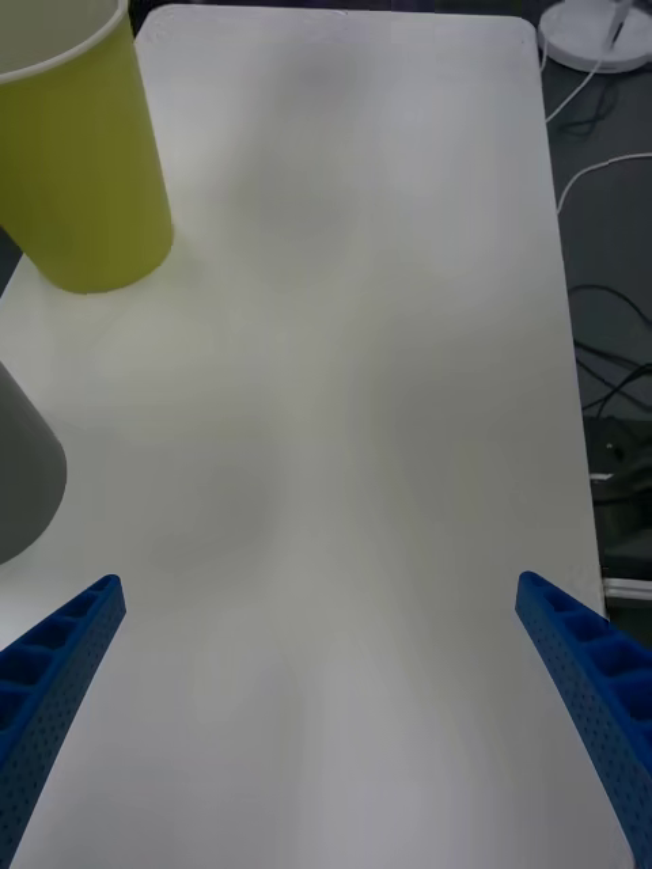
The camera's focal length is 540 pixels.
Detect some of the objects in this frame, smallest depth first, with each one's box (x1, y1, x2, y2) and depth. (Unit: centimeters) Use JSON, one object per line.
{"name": "yellow-green cup", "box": [0, 0, 173, 293], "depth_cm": 46.3}
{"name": "black cable", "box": [573, 339, 641, 369], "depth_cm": 140.8}
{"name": "black cable", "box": [568, 284, 652, 327], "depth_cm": 152.8}
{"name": "white round lamp base", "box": [539, 0, 652, 73], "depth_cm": 205.0}

